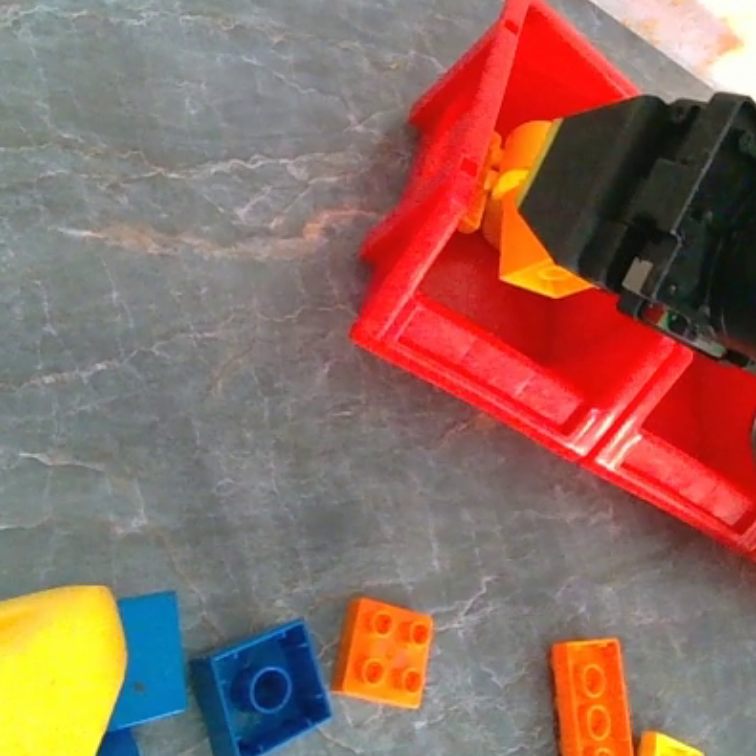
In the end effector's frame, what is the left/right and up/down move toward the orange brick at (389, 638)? left 3.4 cm, then down 14.0 cm
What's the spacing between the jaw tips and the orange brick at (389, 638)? ~19.1 cm
